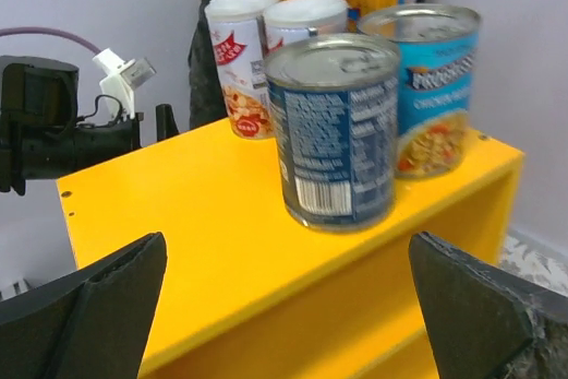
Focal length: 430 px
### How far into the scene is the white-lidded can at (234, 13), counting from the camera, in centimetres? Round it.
About 34 cm from the camera.

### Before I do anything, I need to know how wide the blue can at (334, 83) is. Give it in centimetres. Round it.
8 cm wide.

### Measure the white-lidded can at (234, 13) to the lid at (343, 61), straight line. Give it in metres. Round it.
approx 0.13 m

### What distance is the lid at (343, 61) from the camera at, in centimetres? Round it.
Somewhere near 26 cm.

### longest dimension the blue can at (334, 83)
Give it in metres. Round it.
Maybe 0.13 m.

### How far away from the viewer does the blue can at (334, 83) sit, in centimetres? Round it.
Around 23 cm.

